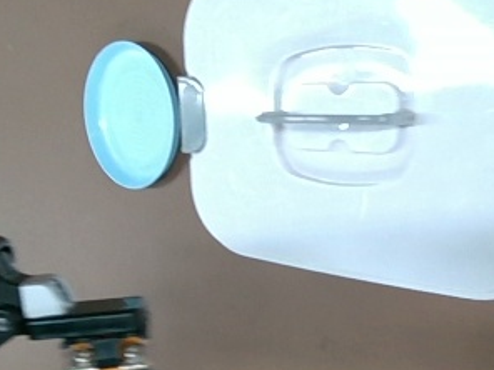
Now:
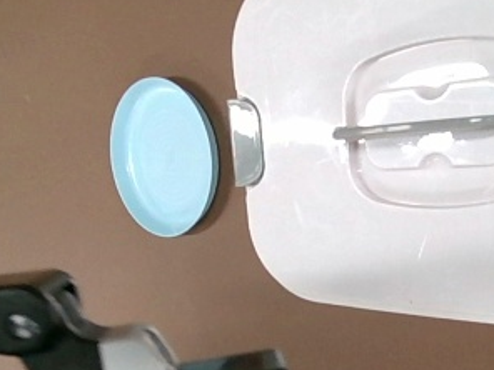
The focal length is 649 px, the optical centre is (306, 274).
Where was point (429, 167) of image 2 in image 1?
[335, 150]
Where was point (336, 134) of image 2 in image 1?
[261, 118]
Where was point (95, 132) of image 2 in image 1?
[72, 86]
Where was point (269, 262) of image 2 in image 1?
[207, 220]
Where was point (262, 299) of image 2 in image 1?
[213, 251]
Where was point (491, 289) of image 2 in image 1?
[376, 255]
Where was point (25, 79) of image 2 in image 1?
[9, 29]
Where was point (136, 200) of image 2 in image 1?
[105, 153]
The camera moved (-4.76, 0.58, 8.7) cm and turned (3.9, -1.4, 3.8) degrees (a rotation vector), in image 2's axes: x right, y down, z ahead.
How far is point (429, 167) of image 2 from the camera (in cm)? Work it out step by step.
Match in image 1: (335, 150)
Lens distortion: small
Corrected for the turn = (335, 150) rotated by (-3.9, 1.4, -3.8) degrees = (344, 193)
Parallax in x = 344 - 429 = -85 px
Pixels from centre = 344 - 306 = 38 px
Depth = (focal length · move right - pixels from centre · move ahead) / parallax = (649 · (-4.76) - 38 · 8.7) / (-85) = (-3089.24 - 330.6) / (-85) = -3419.84 / (-85) = 40.2 cm
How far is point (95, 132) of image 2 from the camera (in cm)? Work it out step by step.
Match in image 1: (72, 86)
Lens distortion: small
Corrected for the turn = (72, 86) rotated by (-3.9, 1.4, -3.8) degrees = (83, 149)
Parallax in y = 149 - 132 = 17 px
Pixels from centre = 149 - 274 = -125 px
Depth = (focal length · move down - pixels from centre · move ahead) / parallax = (649 · 0.58 - (-125) · 8.7) / 17 = (376.42 - (-1087.5)) / 17 = 1463.92 / 17 = 86.1 cm
